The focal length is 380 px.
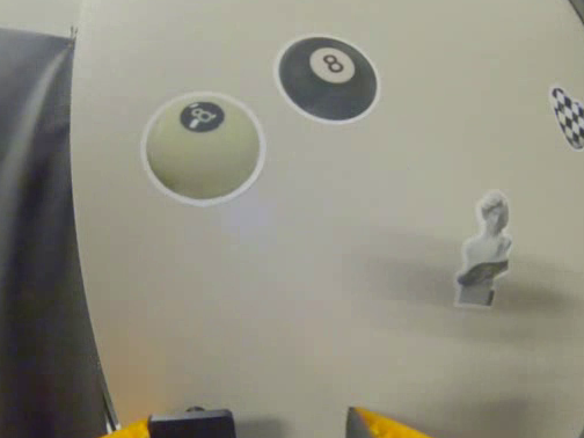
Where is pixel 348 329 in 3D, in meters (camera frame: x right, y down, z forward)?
(0.020, 0.043, 0.125)

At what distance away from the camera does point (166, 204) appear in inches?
4.56

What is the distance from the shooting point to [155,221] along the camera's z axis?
0.12 metres

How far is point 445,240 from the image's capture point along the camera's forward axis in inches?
5.37

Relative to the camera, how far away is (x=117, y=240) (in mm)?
111

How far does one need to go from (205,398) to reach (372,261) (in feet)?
0.26

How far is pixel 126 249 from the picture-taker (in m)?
0.11

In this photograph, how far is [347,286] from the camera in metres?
0.13

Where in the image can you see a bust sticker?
(486,250)

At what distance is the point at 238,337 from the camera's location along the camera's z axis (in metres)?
0.12

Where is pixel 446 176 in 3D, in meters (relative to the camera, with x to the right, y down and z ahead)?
(0.060, -0.020, 0.139)

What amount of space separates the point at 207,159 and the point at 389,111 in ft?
0.23

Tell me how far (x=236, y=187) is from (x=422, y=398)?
117 millimetres

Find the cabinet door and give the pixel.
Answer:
[352, 243]

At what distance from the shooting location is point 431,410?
130 millimetres

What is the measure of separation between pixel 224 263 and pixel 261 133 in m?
0.05
